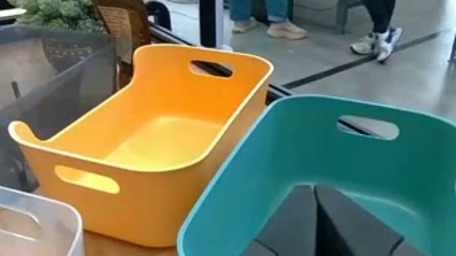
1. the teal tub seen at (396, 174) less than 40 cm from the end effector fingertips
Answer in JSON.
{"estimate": true}
